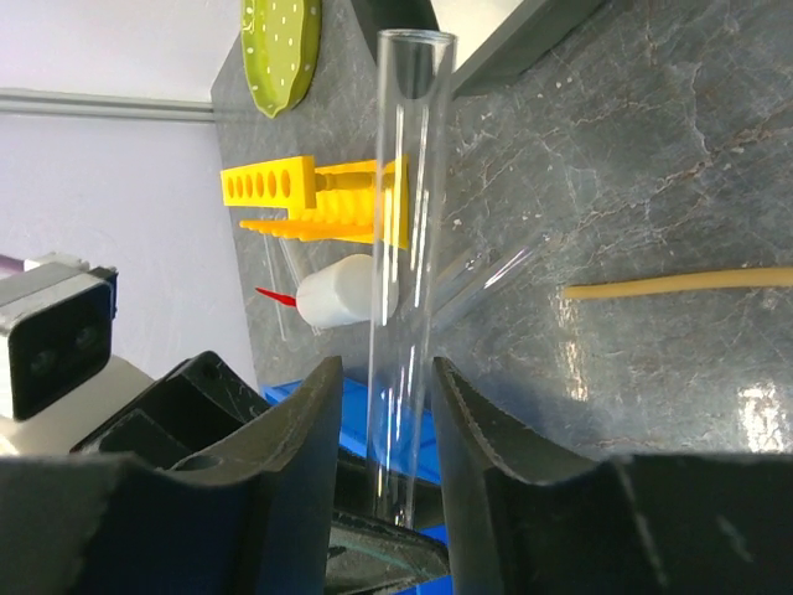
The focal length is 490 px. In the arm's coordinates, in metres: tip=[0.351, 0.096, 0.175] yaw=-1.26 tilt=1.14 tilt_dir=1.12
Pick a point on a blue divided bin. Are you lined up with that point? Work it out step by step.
Blue divided bin: pixel (356, 393)
Spot straight below the gripper: (388, 366)
Gap right in the picture ~ -0.285 m
Gap up in the picture ~ -0.135 m
Picture right, in the arm's axes = (cos(yaw), sin(yaw)) = (cos(-1.26), sin(-1.26)) = (0.306, -0.952)
Picture up, in the arm's axes = (-sin(yaw), cos(yaw)) = (0.952, 0.306)
Move = gap right * picture right + gap up * picture up = -0.285 * (0.306, -0.952) + (-0.135) * (0.952, 0.306) = (-0.216, 0.230) m
Target = tip + move = (0.351, 0.096) + (-0.216, 0.230) = (0.135, 0.326) m
Distance to move = sqrt((-0.216)**2 + 0.230**2) = 0.316 m
Lined up (within 0.02 m)? 0.316 >= 0.02, so no
